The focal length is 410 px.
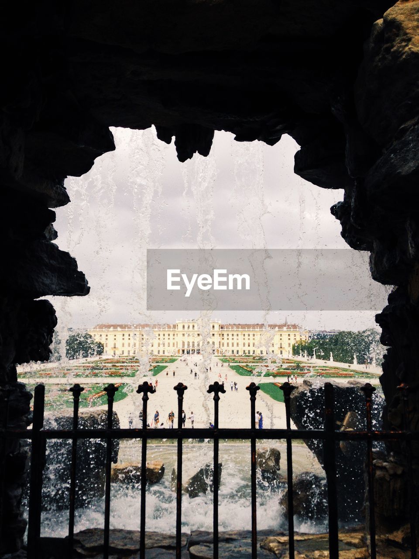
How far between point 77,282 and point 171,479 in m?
6.80

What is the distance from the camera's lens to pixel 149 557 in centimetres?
325

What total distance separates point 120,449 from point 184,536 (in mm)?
9210

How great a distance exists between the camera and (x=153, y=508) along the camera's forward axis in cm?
817

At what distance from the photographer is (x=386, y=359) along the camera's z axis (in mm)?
4188

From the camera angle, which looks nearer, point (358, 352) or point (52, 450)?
point (52, 450)

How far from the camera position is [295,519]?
7.94 meters

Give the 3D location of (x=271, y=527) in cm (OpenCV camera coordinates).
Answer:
(113, 448, 734)

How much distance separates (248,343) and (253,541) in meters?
68.0

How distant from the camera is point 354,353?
40.2 m

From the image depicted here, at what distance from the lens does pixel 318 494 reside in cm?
841

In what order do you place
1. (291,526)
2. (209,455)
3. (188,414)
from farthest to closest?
1. (188,414)
2. (209,455)
3. (291,526)

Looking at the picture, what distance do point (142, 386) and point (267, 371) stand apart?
104 feet

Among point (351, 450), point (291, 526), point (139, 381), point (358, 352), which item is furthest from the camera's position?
point (358, 352)

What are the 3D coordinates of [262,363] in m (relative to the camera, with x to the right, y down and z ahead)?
(6.03, 9.48, 45.78)

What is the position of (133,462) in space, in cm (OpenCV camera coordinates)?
(-188, 453, 1004)

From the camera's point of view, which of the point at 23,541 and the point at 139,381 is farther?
the point at 139,381

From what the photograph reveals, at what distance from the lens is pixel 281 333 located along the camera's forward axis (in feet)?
181

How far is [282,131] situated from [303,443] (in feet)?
38.2

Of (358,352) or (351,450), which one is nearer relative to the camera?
(351,450)

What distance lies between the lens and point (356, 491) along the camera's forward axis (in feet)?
26.5

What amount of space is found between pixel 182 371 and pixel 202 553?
3653 cm

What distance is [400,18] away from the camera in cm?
257
